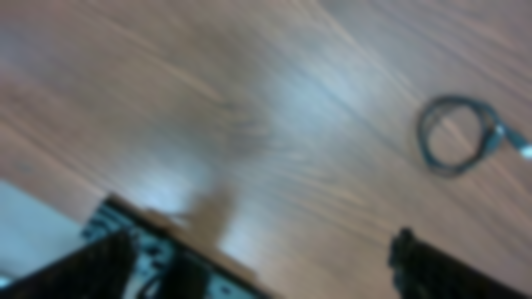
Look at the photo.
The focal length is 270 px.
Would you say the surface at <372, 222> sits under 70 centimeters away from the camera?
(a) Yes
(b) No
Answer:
(a) Yes
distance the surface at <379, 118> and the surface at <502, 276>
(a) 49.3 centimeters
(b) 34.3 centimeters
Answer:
(b) 34.3 centimeters
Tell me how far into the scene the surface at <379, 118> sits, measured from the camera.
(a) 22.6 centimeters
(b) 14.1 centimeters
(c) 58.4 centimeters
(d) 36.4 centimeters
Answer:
(d) 36.4 centimeters
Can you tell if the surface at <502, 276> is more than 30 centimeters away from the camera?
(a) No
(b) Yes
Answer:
(b) Yes
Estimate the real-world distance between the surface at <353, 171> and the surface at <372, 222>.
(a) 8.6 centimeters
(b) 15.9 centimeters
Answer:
(a) 8.6 centimeters
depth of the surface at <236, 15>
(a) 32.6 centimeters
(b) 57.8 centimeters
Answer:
(a) 32.6 centimeters
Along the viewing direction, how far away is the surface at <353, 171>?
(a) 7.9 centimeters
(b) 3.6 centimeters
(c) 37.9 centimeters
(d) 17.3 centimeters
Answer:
(c) 37.9 centimeters
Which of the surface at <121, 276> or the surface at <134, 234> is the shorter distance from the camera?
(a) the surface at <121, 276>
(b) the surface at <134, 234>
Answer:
(a) the surface at <121, 276>
